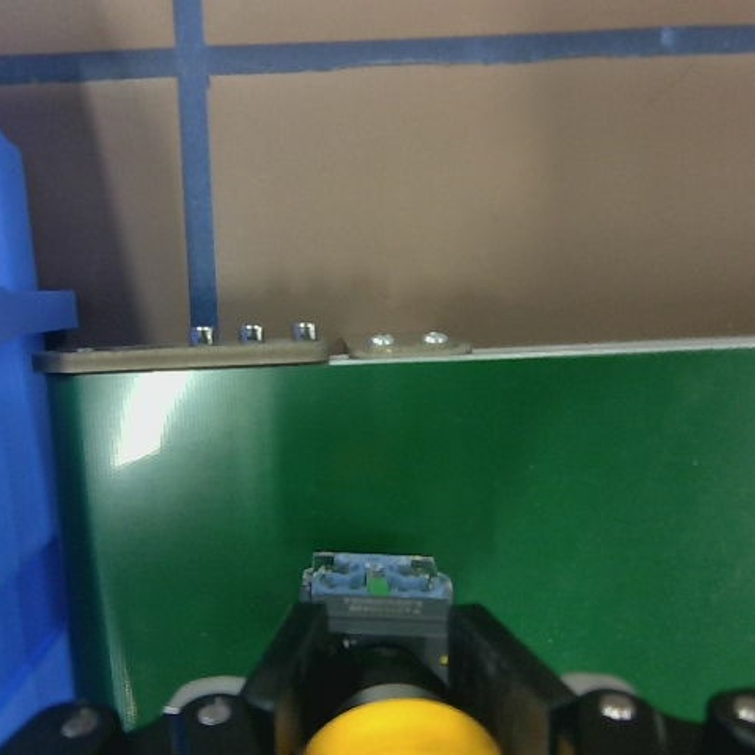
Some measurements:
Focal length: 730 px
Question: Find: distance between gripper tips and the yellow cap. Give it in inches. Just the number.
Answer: 1.8

